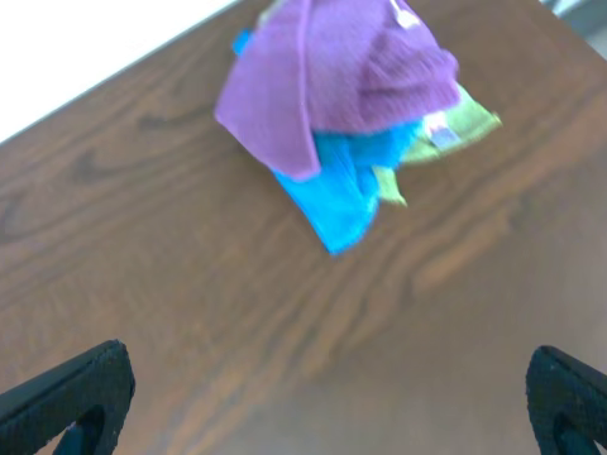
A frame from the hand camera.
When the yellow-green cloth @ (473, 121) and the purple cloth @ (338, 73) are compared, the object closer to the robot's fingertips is the purple cloth.
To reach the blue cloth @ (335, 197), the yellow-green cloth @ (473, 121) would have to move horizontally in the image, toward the left.
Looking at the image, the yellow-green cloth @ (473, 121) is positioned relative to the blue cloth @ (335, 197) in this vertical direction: up.
